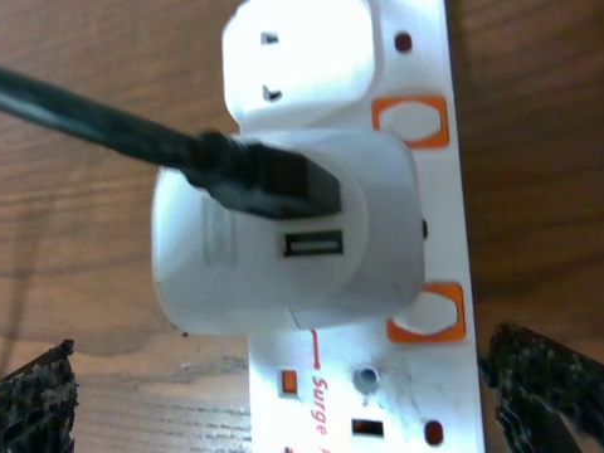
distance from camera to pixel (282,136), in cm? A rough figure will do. 10 cm
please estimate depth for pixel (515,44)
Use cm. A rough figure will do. 14 cm
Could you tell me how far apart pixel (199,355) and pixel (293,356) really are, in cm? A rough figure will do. 5 cm
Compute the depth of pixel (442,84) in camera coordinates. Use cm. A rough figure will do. 12 cm
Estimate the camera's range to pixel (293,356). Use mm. 123 mm
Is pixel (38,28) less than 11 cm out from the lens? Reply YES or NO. NO
